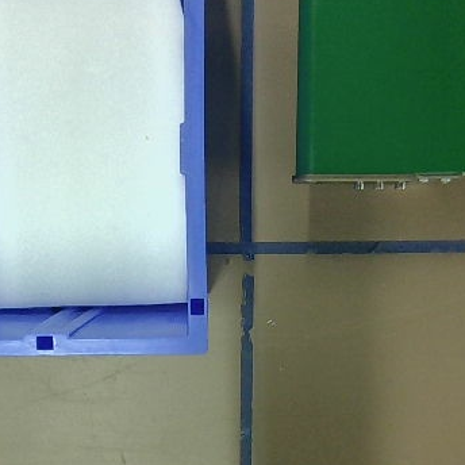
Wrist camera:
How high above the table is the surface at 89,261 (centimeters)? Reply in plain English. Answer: Relative to the table, the height of the surface at 89,261 is 3.0 cm.
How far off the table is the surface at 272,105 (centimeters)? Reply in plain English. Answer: The surface at 272,105 is 0.0 cm above the table.
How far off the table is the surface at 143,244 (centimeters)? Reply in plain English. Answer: Relative to the table, the height of the surface at 143,244 is 3.0 cm.
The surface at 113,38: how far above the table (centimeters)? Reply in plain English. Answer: Measured up from the table, the surface at 113,38 is at 2.8 cm.
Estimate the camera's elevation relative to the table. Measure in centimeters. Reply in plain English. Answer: The lens's height over the table is 51.7 cm.
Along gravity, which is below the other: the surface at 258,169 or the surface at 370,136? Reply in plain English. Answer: Of the surface at 258,169 and the surface at 370,136, the surface at 258,169 is lower.
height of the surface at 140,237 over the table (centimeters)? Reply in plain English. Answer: Relative to the table, the height of the surface at 140,237 is 3.0 cm.
